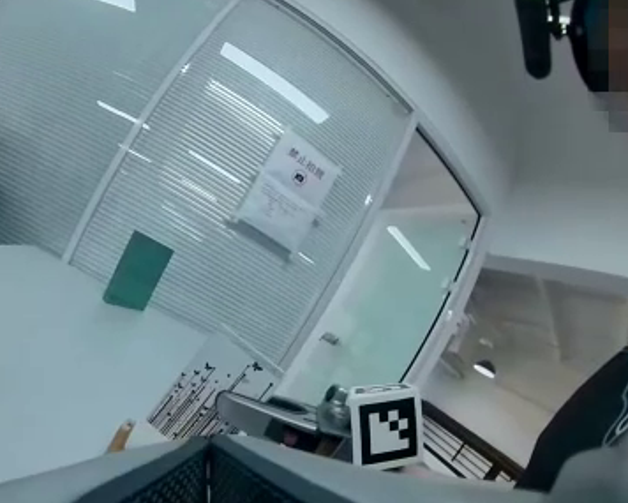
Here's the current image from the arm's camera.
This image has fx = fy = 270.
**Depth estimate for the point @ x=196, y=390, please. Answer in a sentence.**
The distance between the camera and the point @ x=196, y=390 comes out to 0.227 metres.

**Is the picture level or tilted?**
Clearly tilted, with some lens distortion

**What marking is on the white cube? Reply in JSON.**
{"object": "white cube", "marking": "black and white square fiducial-style pattern"}

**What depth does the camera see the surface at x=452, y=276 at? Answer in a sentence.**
The image puts the surface at x=452, y=276 at a depth of 1.977 metres.

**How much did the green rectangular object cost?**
The photo doesn't show its price, so I can't tell.

